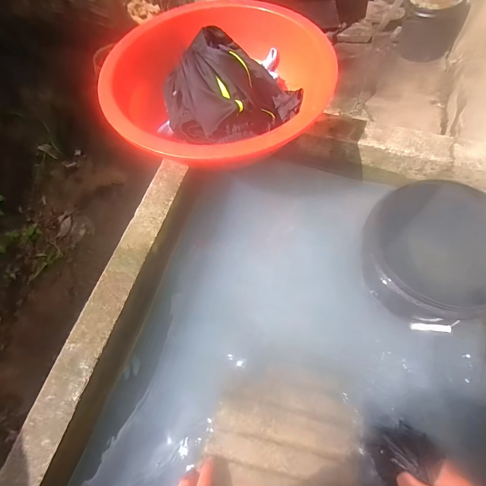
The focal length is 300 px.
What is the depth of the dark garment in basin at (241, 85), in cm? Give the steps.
Endpoints: (193, 38), (296, 114)
True size ≈ 26.7 cm
Size in pixels = sqrt((296 - 193)^2 + (114 - 38)^2) = 128 px
Distance from the camera = focal length * true size / size in pixels = 300 * 26.7 / 128 = 62.6 cm
